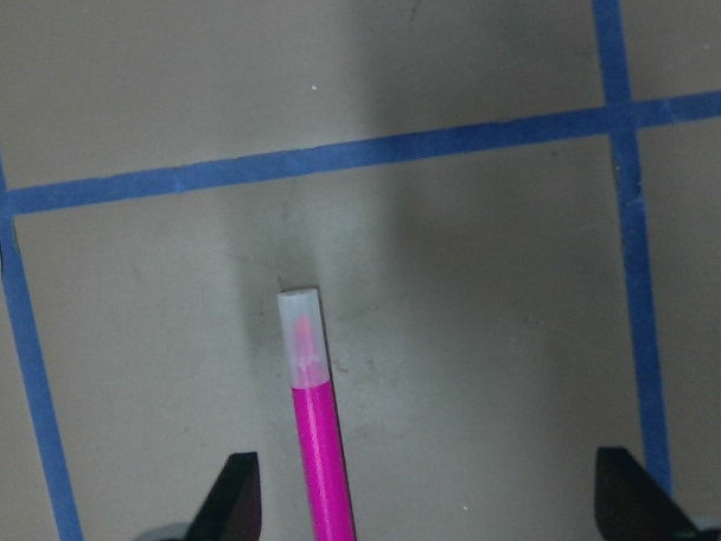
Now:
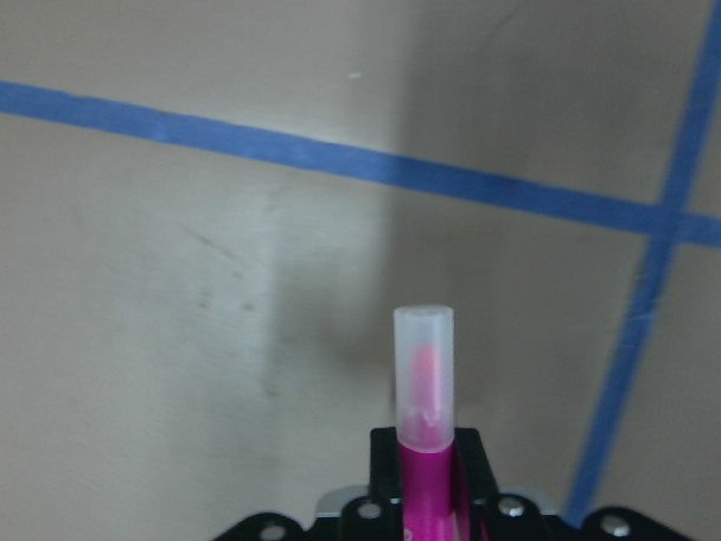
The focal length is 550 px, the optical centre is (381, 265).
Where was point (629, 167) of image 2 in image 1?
[571, 81]
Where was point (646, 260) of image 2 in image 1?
[615, 153]
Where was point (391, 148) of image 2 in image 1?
[366, 135]
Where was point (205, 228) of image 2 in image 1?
[240, 249]
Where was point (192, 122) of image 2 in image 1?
[202, 168]
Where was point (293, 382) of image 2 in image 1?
[351, 354]
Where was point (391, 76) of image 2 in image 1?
[348, 75]
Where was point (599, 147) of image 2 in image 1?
[539, 73]
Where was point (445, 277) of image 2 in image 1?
[447, 225]
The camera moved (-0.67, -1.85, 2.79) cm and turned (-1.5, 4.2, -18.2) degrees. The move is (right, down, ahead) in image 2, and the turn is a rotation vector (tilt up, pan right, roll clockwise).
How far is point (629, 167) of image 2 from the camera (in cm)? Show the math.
In image 1: (571, 81)
Lens distortion: small
Corrected for the turn = (571, 81) rotated by (1.5, -4.2, 18.2) degrees = (578, 131)
Disparity in x = 578 - 629 = -51 px
Pixels from centre = 578 - 381 = 197 px
Depth = (focal length × move right - pixels from centre × move ahead) / disparity = (550 × (-0.67) - 197 × 2.79) / (-51) = (-368.5 - 549.63) / (-51) = -918.13 / (-51) = 18.0 cm
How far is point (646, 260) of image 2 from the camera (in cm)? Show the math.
In image 1: (615, 153)
Lens distortion: small
Corrected for the turn = (615, 153) rotated by (1.5, -4.2, 18.2) degrees = (595, 212)
Disparity in x = 595 - 646 = -51 px
Pixels from centre = 595 - 381 = 214 px
Depth = (focal length × move right - pixels from centre × move ahead) / disparity = (550 × (-0.67) - 214 × 2.79) / (-51) = (-368.5 - 597.06) / (-51) = -965.56 / (-51) = 18.9 cm
